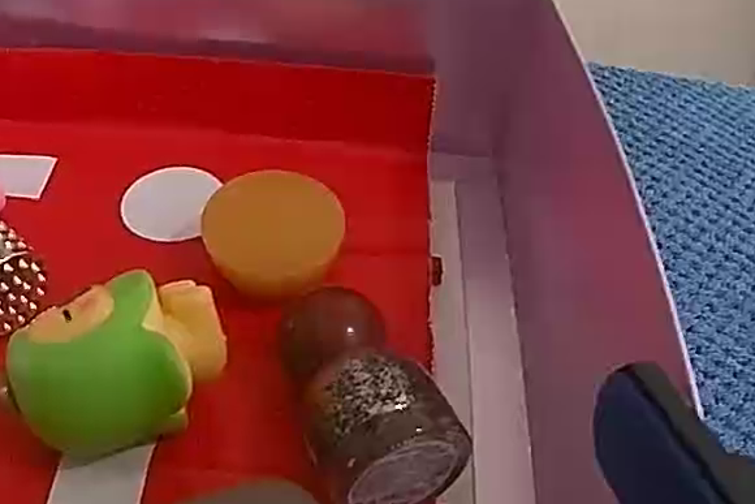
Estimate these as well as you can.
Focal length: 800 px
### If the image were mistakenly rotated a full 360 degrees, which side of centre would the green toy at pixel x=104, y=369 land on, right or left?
left

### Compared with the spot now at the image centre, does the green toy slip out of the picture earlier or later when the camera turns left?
later

